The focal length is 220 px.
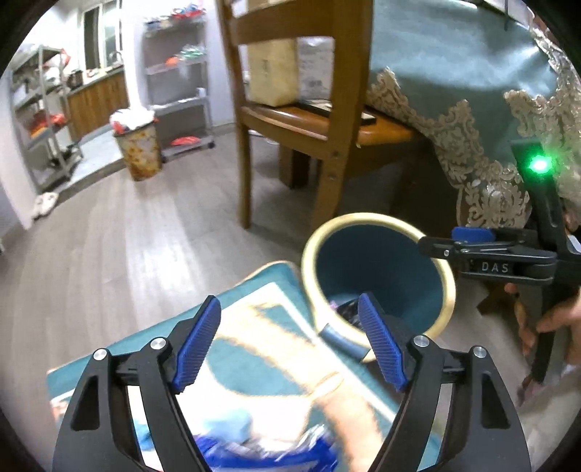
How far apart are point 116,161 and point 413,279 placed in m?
1.817

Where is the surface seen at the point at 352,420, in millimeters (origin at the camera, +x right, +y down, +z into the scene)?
(73, 218, 195)

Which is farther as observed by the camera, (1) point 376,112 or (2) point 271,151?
(2) point 271,151

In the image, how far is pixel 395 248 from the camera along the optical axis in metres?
0.418

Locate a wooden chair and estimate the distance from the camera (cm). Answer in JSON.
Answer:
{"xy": [298, 120], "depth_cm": 36.0}

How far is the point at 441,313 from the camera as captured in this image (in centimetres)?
27.0

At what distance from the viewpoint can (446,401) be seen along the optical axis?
13.72 inches

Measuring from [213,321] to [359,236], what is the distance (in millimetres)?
364

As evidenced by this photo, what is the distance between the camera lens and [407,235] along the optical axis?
387mm

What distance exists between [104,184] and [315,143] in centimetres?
135.1

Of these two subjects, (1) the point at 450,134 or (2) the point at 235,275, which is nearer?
(1) the point at 450,134

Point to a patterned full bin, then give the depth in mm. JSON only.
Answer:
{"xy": [140, 153], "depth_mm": 858}

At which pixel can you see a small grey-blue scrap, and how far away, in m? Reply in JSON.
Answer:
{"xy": [338, 338], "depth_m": 0.252}

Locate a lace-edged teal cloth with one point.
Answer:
[454,73]

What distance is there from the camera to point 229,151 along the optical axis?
3.818 feet

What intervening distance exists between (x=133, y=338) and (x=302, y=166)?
79.8cm

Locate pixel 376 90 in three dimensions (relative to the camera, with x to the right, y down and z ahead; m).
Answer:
(0.178, -0.313, 0.370)

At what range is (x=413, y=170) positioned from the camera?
53.9cm

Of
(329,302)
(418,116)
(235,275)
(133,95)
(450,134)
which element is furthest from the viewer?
(133,95)

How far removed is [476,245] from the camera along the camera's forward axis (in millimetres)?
121

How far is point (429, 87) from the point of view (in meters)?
0.267
